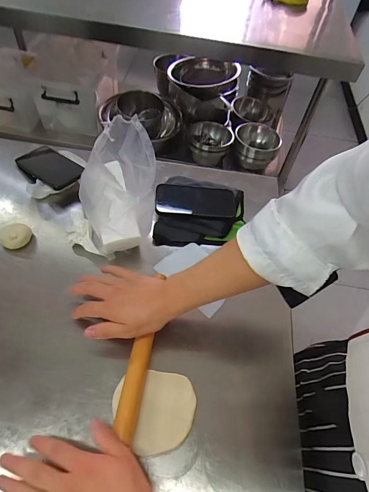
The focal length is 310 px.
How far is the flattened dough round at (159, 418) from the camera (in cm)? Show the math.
Edge pixels: (153, 369), (153, 456)
Physical size: about 11.5 cm
Apparent size = 456 - 369 = 87 px
Distance from the camera = focal length * physical size / apparent size = 310 * 11.5 / 87 = 41.0 cm
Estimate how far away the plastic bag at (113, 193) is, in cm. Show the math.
Edge pixels: (117, 115), (112, 254)
Physical size: about 23.8 cm
Apparent size = sqrt((117 - 112)^2 + (254 - 115)^2) = 139 px
Distance from the camera = focal length * physical size / apparent size = 310 * 23.8 / 139 = 53.1 cm
